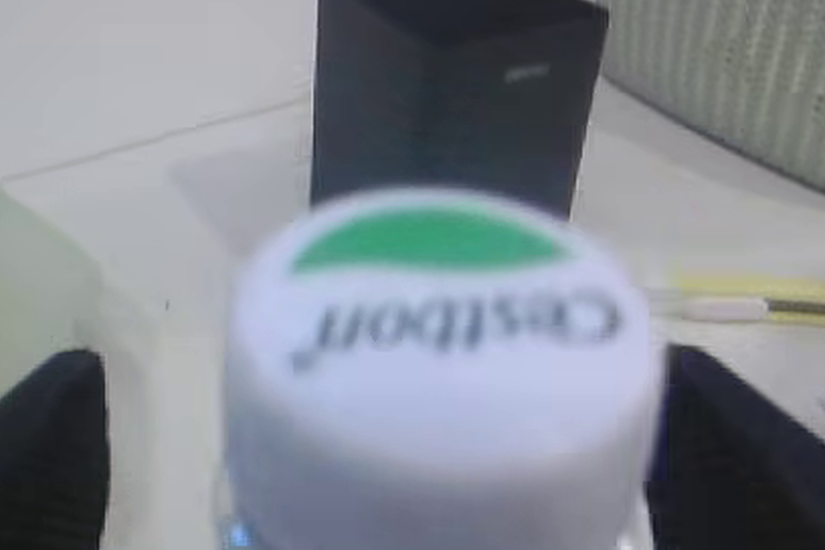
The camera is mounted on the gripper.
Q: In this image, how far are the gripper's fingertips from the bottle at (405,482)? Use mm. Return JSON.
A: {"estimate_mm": 44}
